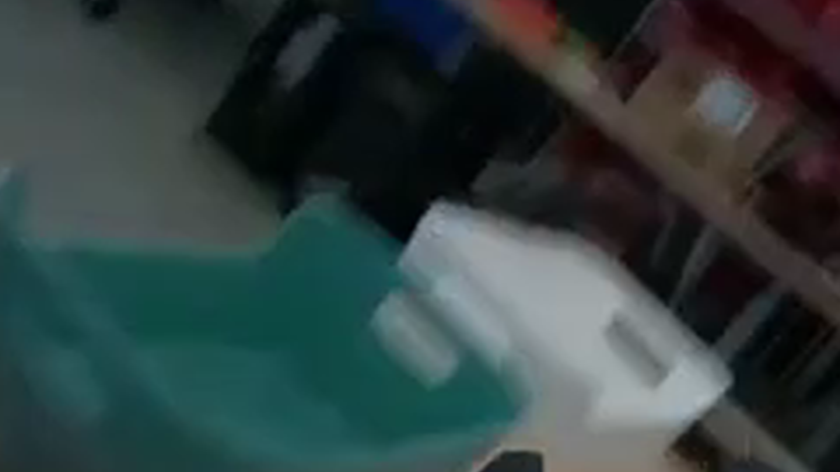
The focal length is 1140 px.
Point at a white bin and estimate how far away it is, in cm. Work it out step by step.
Position in the image: (533, 270)
Edge pixels: (432, 211), (667, 446)
Span in pixels = sqrt((667 - 432)^2 + (446 - 211)^2) = 332 px
Actual span ≈ 19.4 cm
Distance from the camera = focal length * actual span / span in pixels = 1140 * 19.4 / 332 = 66.6 cm
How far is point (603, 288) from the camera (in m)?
0.739
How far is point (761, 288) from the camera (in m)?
3.370
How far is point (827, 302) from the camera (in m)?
2.833
